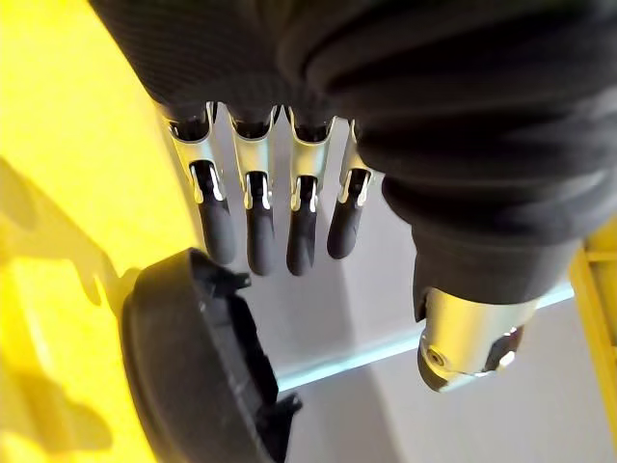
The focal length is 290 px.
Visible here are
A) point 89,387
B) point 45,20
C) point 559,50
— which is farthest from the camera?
point 45,20

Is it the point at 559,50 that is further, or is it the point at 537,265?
the point at 537,265

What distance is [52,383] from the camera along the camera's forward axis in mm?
97

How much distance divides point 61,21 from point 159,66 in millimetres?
172

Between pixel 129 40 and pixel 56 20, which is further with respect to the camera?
pixel 56 20

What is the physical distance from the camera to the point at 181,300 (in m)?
0.13

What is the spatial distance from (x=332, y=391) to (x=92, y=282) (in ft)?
2.58

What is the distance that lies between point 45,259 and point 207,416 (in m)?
0.09

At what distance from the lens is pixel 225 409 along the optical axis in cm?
13.1

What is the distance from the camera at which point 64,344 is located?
10.7 cm

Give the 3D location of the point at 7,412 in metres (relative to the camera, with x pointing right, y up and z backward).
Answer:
(-0.086, -0.048, -0.080)

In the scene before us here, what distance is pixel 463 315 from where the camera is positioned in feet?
0.27

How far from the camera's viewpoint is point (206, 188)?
139mm

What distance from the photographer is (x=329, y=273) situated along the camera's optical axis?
2.758ft

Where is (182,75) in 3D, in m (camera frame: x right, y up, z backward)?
(-0.032, 0.040, -0.070)

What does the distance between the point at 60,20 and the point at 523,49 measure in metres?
0.24

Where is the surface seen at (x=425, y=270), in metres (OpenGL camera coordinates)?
(0.031, -0.008, -0.082)

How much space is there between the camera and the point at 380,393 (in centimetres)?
81.4

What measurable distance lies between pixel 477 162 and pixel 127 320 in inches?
5.70

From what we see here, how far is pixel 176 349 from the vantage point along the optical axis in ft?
0.41

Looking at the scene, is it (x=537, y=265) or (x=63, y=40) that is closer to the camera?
(x=537, y=265)

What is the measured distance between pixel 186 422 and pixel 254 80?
0.14 metres

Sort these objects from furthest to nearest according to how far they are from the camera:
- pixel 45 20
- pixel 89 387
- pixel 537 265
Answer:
pixel 45 20 > pixel 89 387 > pixel 537 265
